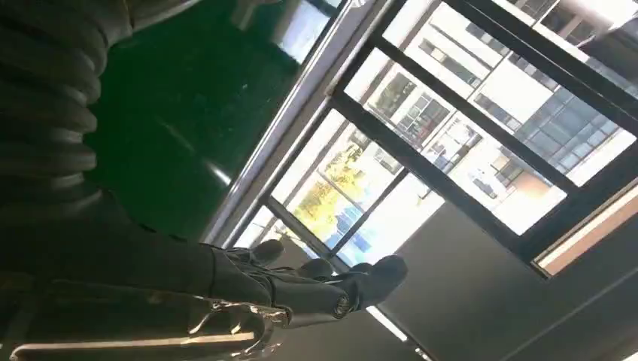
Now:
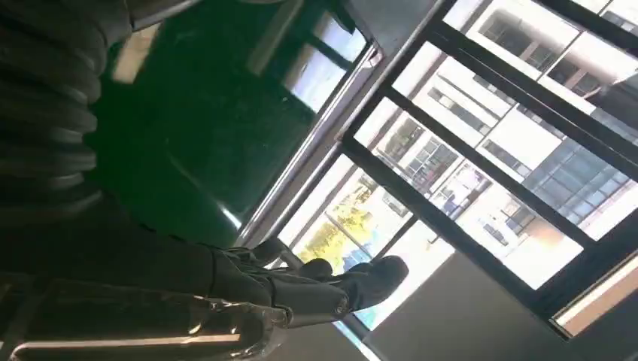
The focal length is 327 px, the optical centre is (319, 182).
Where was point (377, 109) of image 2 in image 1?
[367, 60]
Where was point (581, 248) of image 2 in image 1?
[565, 194]
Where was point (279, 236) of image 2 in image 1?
[272, 194]
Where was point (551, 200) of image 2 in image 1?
[539, 152]
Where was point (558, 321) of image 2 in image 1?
[540, 263]
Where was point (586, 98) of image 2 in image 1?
[579, 47]
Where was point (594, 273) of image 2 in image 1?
[576, 220]
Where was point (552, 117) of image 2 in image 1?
[547, 66]
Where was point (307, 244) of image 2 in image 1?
[300, 203]
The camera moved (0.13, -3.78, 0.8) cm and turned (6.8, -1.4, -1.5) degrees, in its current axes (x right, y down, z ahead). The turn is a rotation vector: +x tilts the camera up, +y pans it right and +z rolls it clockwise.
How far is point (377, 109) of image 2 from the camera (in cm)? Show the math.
Same point in image 1: (367, 60)
Lens distortion: small
Without the rotation = (367, 60) rotated by (-6.8, 1.4, 1.5) degrees = (376, 103)
Disparity in y = 103 - 109 = -6 px, too small to triangulate
Depth ≈ 310.4 cm
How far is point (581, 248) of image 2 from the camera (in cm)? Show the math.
Same point in image 1: (565, 194)
Lens distortion: small
Without the rotation = (565, 194) rotated by (-6.8, 1.4, 1.5) degrees = (580, 241)
Disparity in y = 241 - 248 = -7 px, too small to triangulate
Depth ≈ 242.2 cm
